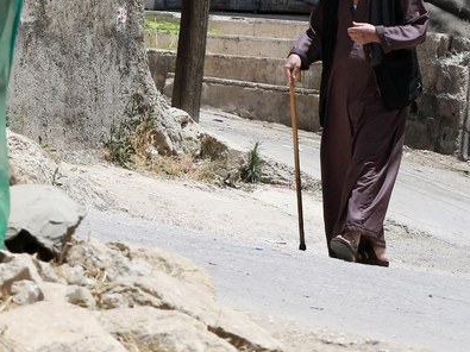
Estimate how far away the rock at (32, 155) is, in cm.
1429.4
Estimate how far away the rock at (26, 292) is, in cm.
889.1
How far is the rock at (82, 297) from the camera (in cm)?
922.3
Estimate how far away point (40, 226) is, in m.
9.997
